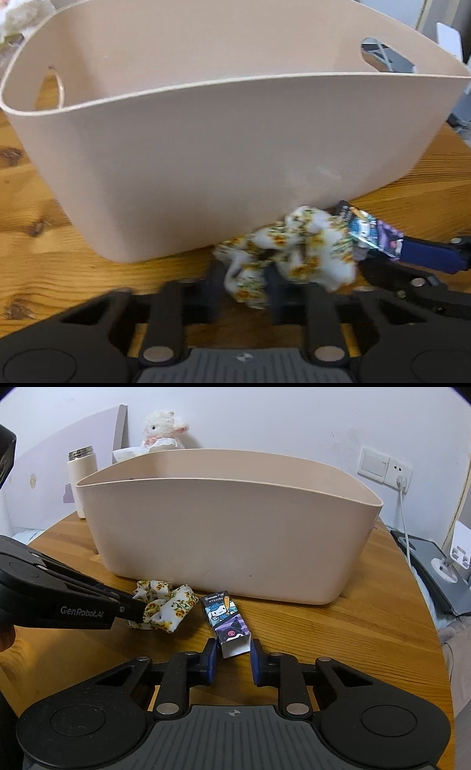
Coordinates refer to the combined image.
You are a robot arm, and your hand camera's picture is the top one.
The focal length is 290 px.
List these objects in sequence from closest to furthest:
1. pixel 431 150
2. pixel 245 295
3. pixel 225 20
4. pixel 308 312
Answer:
pixel 308 312 < pixel 245 295 < pixel 225 20 < pixel 431 150

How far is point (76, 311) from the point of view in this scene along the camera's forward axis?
7.5 cm

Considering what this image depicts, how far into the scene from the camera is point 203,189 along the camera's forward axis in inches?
4.58

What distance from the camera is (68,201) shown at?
103mm

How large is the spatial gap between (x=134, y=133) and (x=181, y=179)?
3.0 centimetres

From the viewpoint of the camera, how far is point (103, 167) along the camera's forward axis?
3.47 inches

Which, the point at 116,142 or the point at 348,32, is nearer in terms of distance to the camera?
the point at 116,142

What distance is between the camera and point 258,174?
121 millimetres

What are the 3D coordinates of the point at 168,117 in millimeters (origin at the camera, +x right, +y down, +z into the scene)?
(-19, -21, 82)

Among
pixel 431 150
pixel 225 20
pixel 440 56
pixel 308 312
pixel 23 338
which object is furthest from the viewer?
pixel 431 150

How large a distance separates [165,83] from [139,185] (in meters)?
0.20

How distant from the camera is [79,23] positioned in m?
0.19

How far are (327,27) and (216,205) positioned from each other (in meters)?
0.26

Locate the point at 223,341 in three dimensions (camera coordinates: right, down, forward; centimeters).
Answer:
(-0.7, 7.9, 14.0)

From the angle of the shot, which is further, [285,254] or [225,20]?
[225,20]

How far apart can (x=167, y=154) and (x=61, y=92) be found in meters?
0.15

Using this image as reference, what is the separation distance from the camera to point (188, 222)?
0.14m

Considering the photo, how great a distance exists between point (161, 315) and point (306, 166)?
9.0 centimetres

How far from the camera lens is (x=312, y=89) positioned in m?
0.09

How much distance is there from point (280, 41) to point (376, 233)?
0.23 metres

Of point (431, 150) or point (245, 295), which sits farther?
point (431, 150)

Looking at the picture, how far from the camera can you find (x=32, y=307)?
0.14 metres

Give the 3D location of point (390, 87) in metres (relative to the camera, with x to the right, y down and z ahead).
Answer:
(0.065, -0.044, 0.106)
